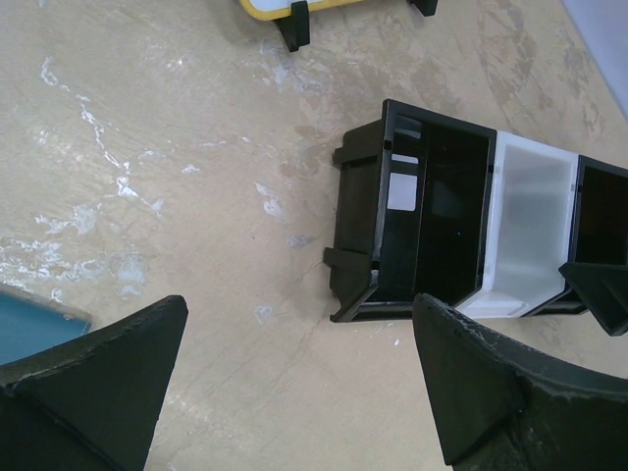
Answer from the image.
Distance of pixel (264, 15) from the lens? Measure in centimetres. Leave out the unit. 28
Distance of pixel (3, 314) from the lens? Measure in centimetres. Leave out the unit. 24
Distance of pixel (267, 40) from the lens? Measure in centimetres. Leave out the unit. 32
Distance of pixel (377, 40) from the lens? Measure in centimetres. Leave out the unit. 36
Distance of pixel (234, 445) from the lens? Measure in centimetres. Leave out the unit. 33
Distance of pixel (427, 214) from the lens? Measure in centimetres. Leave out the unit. 39
